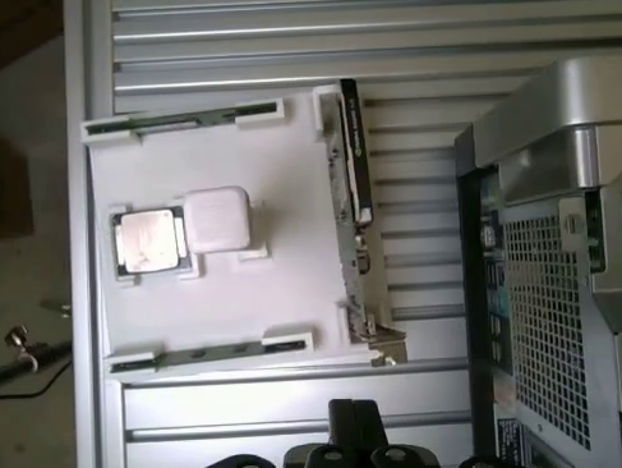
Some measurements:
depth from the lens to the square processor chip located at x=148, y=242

Its depth is about 14.2 inches.

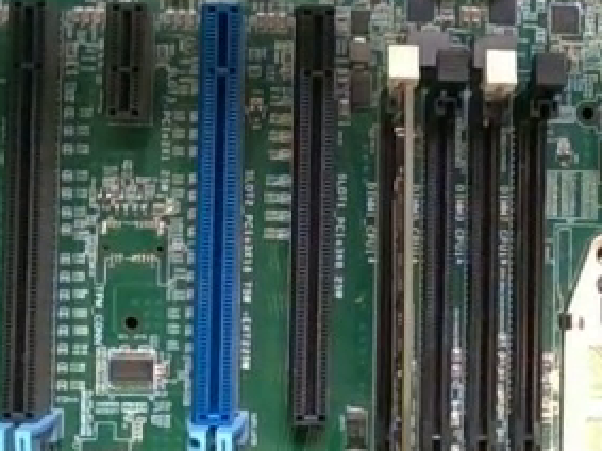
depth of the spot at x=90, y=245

Its depth is about 7.5 inches.

